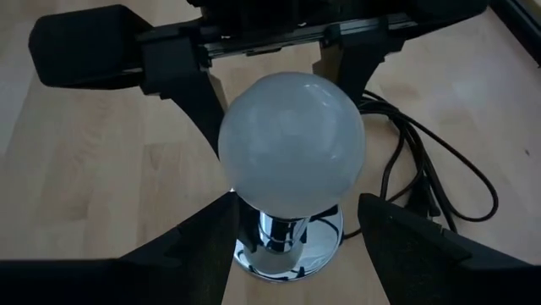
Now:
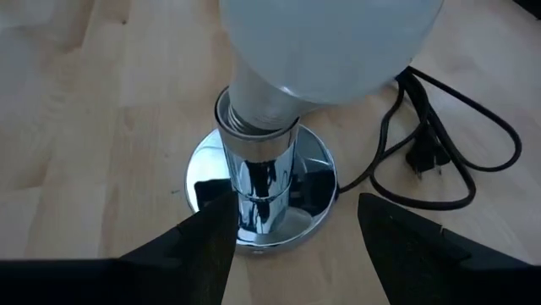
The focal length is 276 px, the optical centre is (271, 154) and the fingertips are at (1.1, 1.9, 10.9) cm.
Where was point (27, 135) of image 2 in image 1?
[69, 168]
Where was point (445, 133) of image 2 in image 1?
[438, 184]
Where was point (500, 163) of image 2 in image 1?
[482, 216]
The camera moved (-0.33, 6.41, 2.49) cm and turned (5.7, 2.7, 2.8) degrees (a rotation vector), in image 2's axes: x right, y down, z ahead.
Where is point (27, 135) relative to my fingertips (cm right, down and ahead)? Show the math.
Match in image 1: (69, 168)
Lens distortion: small
With the camera's turn undone = (69, 168) rotated by (-5.7, -2.7, -2.8) degrees = (47, 208)
Disparity in y = 208 - 135 = 73 px
Pixels from centre = 208 - 154 = 54 px
Depth = (focal length * move down - pixels from centre * move ahead) / disparity = (276 * 6.41 - 54 * 2.49) / 73 = (1769.16 - 134.46) / 73 = 1634.7 / 73 = 22.4 cm
Right of the camera: about -20.1 cm
Down from the camera: about -1.6 cm
From the fingertips = (right, down, depth) - fingertips = (-20.1, -1.6, 22.4) - (1.1, 1.9, 10.9) = (-21.2, -3.5, 11.5) cm
Between the fingers? no
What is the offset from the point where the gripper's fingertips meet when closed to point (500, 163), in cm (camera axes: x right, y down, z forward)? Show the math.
Match in image 1: (482, 216)
Lens distortion: small
With the camera's turn undone = (482, 216) rotated by (-5.7, -2.7, -2.8) degrees = (470, 233)
Disparity in y = 233 - 163 = 70 px
Pixels from centre = 233 - 154 = 79 px
Depth = (focal length * move down - pixels from centre * move ahead) / disparity = (276 * 6.41 - 79 * 2.49) / 70 = (1769.16 - 196.71) / 70 = 1572.45 / 70 = 22.5 cm
Right of the camera: about 19.0 cm
Down from the camera: about 0.8 cm
From the fingertips = (right, down, depth) - fingertips = (19.0, 0.8, 22.5) - (1.1, 1.9, 10.9) = (17.9, -1.1, 11.6) cm
Between the fingers? no
